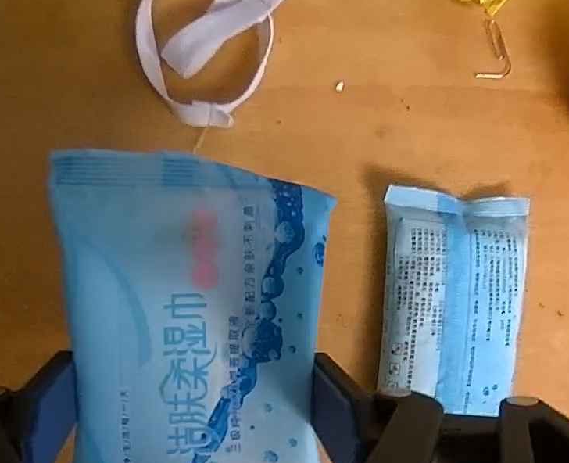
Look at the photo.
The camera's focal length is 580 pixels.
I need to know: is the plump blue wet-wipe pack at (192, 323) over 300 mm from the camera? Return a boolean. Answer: false
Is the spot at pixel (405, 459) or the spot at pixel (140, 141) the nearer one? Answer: spot at pixel (405, 459)
